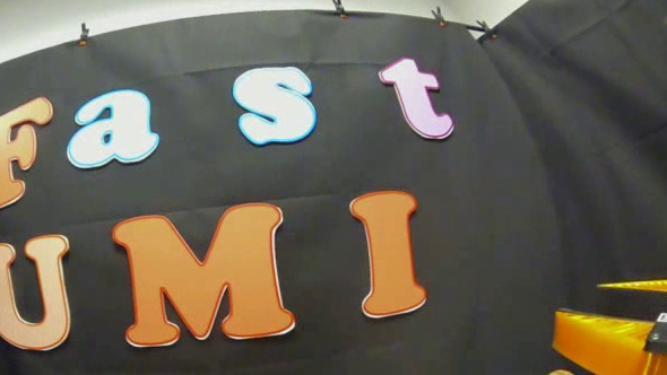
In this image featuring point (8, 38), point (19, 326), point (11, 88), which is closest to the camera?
point (19, 326)

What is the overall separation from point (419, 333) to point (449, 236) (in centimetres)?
25.0

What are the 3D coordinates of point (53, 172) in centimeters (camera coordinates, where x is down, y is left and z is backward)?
(-6.7, 62.3, -64.2)

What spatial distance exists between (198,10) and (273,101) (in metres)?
0.525

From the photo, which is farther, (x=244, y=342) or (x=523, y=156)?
(x=523, y=156)

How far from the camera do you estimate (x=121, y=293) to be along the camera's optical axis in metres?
0.623

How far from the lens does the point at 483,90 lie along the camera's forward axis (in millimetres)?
978

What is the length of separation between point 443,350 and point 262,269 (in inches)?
17.65

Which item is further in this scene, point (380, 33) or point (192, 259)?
point (380, 33)

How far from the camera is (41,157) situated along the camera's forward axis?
0.637 meters

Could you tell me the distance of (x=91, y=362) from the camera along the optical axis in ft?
1.800

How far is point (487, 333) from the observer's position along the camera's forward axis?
701 mm

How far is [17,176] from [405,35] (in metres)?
1.137

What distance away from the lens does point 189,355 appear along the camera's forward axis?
0.615 meters

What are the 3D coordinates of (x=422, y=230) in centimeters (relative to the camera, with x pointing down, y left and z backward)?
(10.2, -20.3, -79.4)

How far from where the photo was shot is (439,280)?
2.476ft

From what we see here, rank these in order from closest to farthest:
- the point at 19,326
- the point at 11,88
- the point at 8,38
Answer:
the point at 19,326 < the point at 11,88 < the point at 8,38

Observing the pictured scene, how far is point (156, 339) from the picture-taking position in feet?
1.954

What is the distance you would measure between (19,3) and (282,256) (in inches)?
54.10

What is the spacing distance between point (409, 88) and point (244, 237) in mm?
604

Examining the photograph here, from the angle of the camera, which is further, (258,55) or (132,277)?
(258,55)

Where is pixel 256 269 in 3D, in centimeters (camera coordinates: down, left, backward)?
(18.7, 15.3, -69.5)

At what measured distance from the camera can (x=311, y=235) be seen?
747mm
